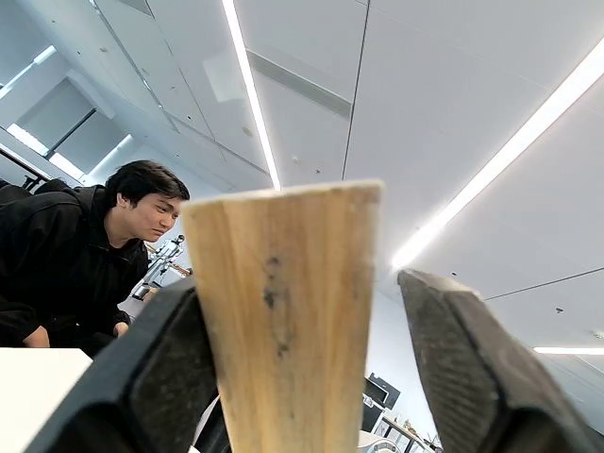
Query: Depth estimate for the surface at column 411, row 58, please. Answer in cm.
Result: 160.4 centimetres
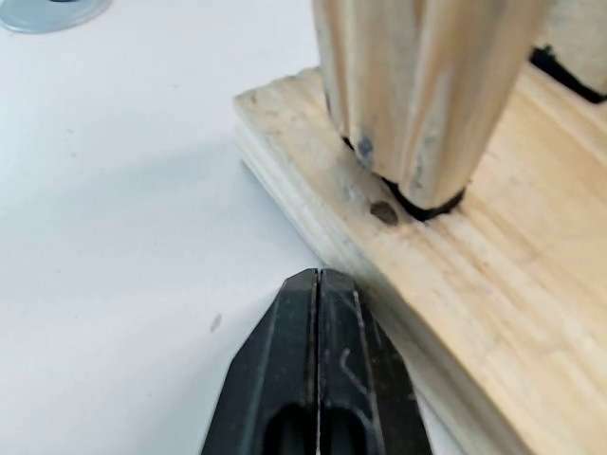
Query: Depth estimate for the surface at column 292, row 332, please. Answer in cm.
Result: 6.4 centimetres
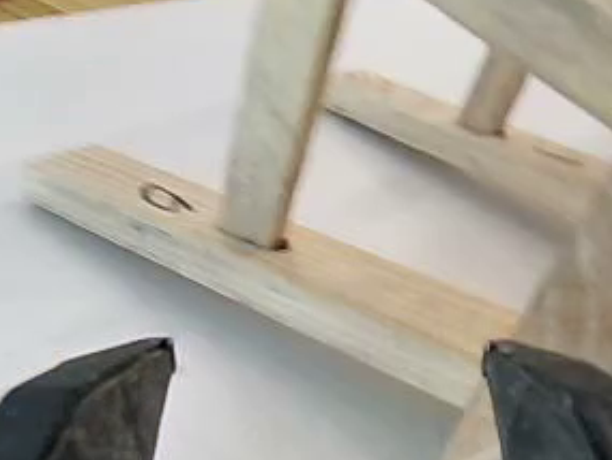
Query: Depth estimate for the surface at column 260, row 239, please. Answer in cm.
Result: 23.0 centimetres
